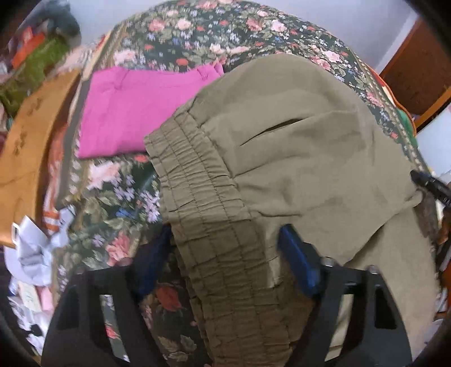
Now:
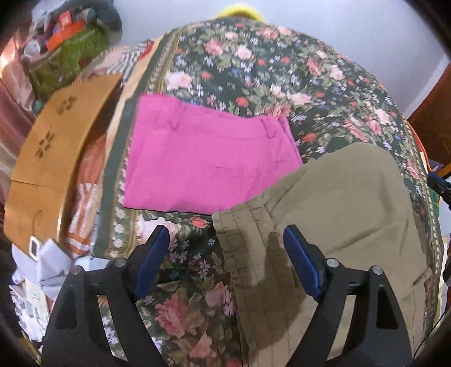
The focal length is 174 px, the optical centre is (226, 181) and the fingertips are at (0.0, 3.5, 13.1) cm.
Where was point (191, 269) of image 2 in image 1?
[139, 208]
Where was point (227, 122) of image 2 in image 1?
[165, 77]
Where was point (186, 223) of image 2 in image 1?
[129, 160]
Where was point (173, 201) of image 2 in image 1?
[117, 143]
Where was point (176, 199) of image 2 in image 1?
[119, 141]
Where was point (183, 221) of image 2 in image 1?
[126, 159]
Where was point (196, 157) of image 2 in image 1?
[136, 106]
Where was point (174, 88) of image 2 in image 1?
[121, 62]
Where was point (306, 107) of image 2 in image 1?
[240, 52]
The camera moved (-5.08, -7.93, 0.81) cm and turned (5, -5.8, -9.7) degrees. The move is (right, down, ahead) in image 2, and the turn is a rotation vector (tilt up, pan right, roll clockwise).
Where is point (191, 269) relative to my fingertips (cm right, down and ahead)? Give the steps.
Match in image 1: (139, 208)
Lens distortion: too large to triangulate
Depth ≈ 19.8 cm
Right of the camera ≈ -4.5 cm
Down from the camera ≈ 11.2 cm
Offset = (right, down, depth) - fingertips = (-4.5, 11.2, 19.8) - (0.0, 3.5, 13.1) = (-4.5, 7.7, 6.7) cm
Is that point where the fingertips would close? no
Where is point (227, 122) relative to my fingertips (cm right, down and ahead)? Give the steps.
Match in image 1: (165, 77)
Lens distortion: too large to triangulate
Depth ≈ 26.8 cm
Right of the camera ≈ 0.2 cm
Down from the camera ≈ -9.5 cm
Offset = (right, down, depth) - fingertips = (0.2, -9.5, 26.8) - (0.0, 3.5, 13.1) = (0.2, -13.0, 13.7) cm
Is that point where the fingertips would close? no
